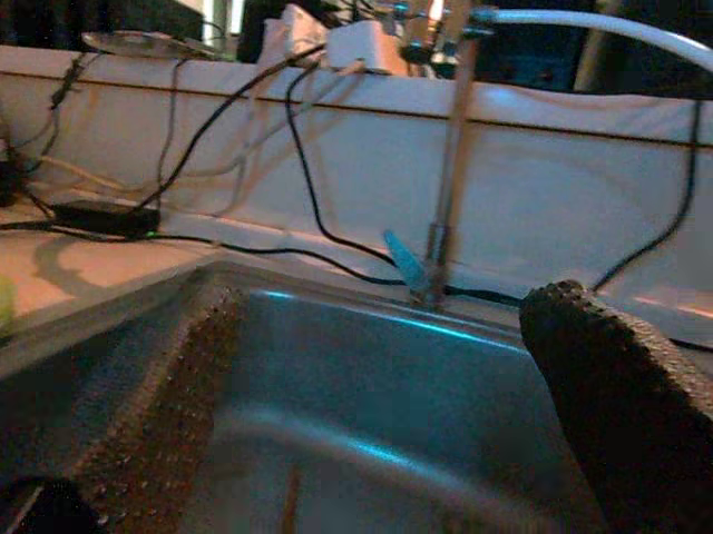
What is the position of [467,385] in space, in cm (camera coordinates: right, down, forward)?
(11.2, 12.5, 44.3)

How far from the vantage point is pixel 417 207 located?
1.650 ft

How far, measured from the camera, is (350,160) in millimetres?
516

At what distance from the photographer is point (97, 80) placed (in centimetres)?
61.5

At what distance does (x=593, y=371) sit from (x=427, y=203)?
430mm

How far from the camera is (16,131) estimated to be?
0.707 meters

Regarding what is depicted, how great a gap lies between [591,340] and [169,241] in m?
0.612

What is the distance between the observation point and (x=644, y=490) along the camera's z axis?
67 mm

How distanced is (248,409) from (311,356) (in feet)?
0.325

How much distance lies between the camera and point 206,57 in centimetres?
57.5

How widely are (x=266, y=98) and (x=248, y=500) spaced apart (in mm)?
441

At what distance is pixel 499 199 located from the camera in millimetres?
478

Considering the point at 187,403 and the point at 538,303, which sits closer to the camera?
the point at 187,403

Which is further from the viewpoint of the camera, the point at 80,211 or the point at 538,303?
the point at 80,211

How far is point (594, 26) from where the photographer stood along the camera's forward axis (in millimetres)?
243

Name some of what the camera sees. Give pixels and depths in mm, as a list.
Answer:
- faucet (451,144): 440 mm

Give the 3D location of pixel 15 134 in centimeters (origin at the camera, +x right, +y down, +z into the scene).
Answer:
(-53.9, -20.0, 70.8)

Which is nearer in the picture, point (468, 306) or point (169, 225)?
point (468, 306)
